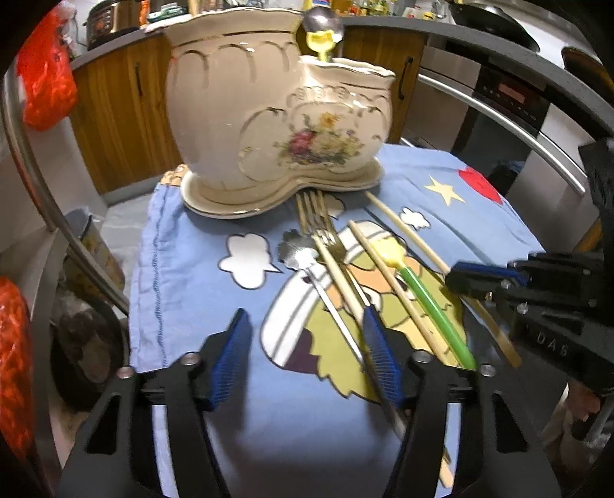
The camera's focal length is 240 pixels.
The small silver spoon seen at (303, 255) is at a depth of 16.6 centimeters.
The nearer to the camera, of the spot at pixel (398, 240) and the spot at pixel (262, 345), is the spot at pixel (262, 345).
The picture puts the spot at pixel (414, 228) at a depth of 19.7 centimeters.
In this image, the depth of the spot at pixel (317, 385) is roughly 11.2 centimeters.
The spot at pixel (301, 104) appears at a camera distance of 12.3 centimeters.
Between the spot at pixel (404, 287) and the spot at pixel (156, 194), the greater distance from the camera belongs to the spot at pixel (156, 194).
